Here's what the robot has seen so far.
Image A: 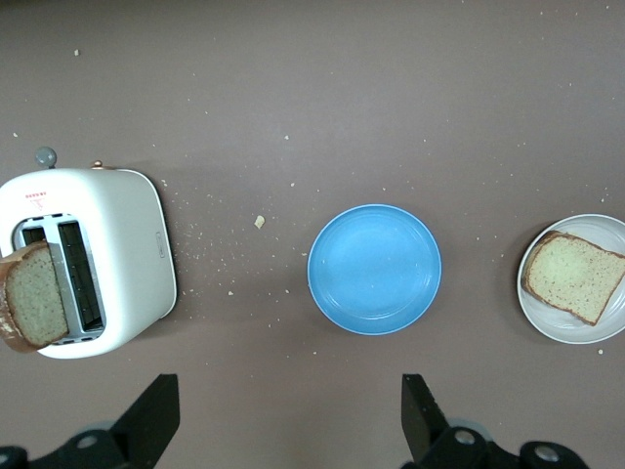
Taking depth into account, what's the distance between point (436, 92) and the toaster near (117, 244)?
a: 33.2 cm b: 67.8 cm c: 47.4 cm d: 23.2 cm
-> c
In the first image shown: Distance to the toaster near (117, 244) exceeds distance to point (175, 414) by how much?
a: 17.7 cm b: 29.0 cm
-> b
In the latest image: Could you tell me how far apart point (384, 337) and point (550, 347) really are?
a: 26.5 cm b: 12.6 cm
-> a
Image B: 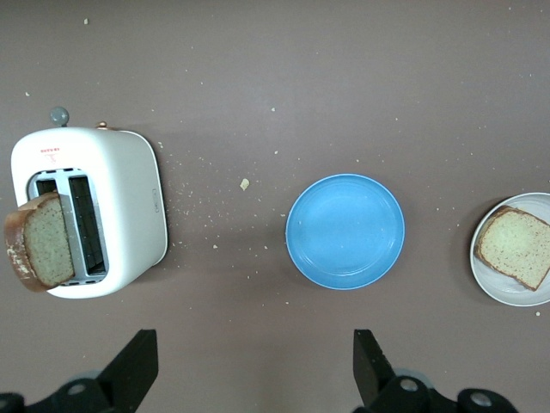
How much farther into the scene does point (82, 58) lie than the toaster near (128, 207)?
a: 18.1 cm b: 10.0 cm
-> b
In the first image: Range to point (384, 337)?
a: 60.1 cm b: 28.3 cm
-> a
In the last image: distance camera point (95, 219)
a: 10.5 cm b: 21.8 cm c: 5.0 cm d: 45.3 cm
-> d
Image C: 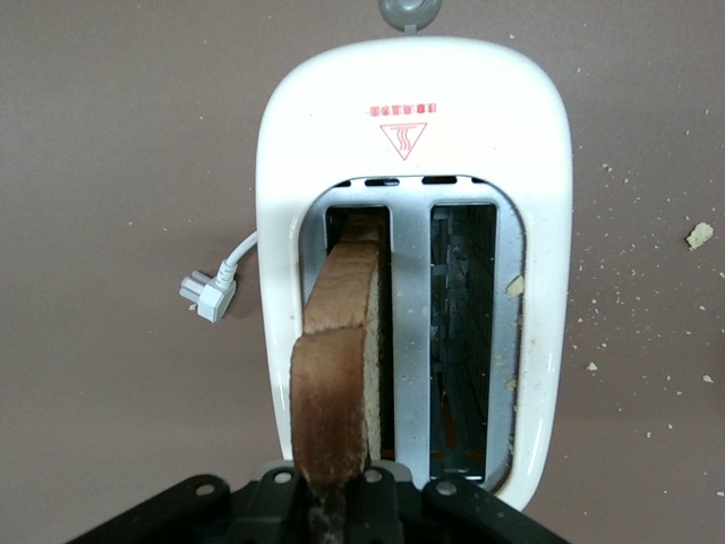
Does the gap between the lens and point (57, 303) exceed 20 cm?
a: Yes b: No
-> a
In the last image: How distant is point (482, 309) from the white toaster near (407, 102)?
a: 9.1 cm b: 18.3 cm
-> a
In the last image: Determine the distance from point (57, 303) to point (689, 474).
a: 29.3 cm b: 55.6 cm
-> b
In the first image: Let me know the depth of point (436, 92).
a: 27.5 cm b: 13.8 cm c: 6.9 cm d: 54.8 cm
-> d
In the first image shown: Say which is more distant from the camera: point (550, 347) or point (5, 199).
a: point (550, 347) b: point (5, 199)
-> a
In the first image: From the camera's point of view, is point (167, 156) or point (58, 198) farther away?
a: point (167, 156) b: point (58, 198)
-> a
